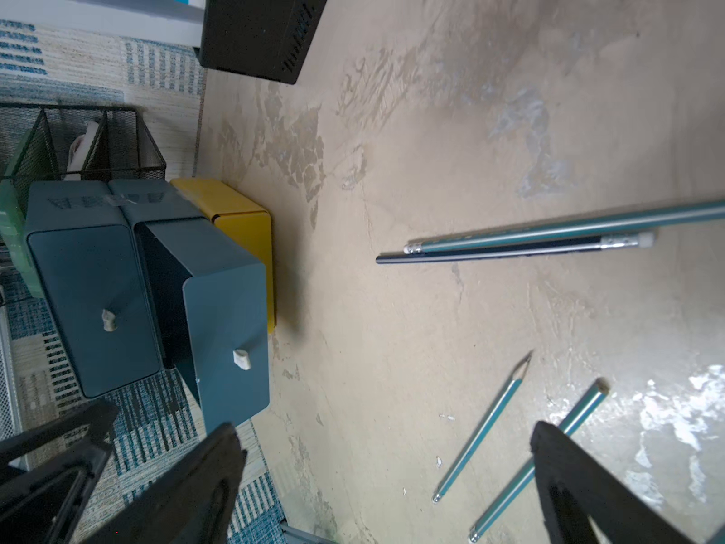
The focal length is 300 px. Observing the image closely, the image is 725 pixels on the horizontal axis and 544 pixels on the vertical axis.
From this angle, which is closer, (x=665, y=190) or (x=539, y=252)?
(x=665, y=190)

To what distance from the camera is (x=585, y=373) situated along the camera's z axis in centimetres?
16.6

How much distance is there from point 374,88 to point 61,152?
59.4 cm

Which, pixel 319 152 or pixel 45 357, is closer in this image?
pixel 319 152

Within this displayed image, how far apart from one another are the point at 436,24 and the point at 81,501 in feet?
1.171

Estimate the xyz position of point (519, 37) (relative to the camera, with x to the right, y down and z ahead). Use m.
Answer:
(0.085, -0.118, 0.158)

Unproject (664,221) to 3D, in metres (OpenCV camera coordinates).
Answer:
(0.136, -0.021, 0.127)

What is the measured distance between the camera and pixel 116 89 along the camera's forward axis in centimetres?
52.4

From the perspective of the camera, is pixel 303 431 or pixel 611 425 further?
pixel 303 431

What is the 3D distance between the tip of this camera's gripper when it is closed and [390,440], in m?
0.262

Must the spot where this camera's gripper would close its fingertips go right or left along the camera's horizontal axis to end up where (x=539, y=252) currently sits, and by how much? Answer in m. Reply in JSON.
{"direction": "right", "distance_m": 0.095}

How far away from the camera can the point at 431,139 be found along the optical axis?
21.3 cm

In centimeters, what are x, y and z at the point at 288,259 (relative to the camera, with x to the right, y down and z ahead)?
(-9.8, -1.7, 42.3)

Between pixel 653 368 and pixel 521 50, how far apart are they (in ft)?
0.551

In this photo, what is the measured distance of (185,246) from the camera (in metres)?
0.312

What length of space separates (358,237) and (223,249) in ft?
0.448

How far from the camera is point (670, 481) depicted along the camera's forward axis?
0.145 m

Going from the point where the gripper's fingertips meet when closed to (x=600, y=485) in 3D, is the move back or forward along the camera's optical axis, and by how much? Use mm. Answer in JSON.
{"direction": "back", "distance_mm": 29}

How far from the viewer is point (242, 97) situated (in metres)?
0.435

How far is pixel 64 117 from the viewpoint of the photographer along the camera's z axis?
52.1 centimetres

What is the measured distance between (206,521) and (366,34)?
286 millimetres

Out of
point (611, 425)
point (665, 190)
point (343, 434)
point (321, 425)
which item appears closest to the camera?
point (665, 190)

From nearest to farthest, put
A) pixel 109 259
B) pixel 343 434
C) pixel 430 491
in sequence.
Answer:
pixel 430 491 < pixel 109 259 < pixel 343 434

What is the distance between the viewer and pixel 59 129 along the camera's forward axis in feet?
1.739

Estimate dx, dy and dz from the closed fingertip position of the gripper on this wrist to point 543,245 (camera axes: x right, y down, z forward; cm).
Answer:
(9.6, -6.4, 7.2)

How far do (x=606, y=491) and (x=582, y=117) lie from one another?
0.499 feet

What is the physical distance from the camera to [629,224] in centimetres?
13.6
